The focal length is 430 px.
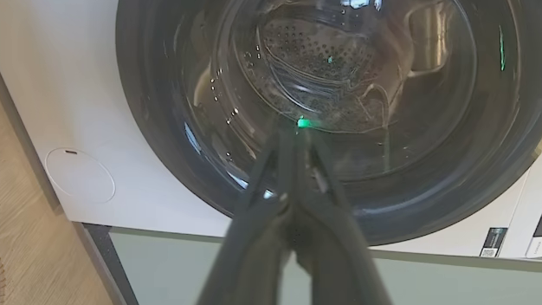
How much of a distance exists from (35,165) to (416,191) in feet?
1.87

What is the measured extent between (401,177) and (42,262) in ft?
1.93

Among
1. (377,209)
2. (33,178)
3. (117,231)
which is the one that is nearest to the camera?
(377,209)

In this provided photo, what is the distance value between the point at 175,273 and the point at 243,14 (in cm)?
53.1

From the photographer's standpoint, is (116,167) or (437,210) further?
(116,167)

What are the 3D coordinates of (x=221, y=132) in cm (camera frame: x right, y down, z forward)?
(-6.0, -2.5, 52.4)

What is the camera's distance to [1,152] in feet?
2.04

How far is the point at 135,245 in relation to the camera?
0.78 meters

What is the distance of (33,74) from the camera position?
55.3 centimetres

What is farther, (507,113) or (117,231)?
(117,231)

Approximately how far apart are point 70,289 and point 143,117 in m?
0.48

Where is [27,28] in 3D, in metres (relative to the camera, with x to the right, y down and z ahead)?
(-0.289, -0.147, 0.505)

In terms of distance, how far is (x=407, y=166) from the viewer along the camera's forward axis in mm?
523

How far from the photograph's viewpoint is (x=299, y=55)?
484 mm

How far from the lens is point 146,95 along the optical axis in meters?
0.48

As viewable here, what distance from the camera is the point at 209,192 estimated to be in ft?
1.84

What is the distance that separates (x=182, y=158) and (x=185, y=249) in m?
0.27

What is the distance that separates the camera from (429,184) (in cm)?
51.8

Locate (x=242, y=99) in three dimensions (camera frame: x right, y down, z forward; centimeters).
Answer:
(-3.4, -6.5, 51.6)

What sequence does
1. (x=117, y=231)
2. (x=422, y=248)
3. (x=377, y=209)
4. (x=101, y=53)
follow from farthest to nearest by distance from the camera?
(x=117, y=231) → (x=422, y=248) → (x=377, y=209) → (x=101, y=53)

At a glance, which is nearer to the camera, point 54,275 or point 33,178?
point 33,178

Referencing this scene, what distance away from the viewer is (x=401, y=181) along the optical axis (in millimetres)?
530

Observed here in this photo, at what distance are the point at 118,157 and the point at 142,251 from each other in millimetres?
235
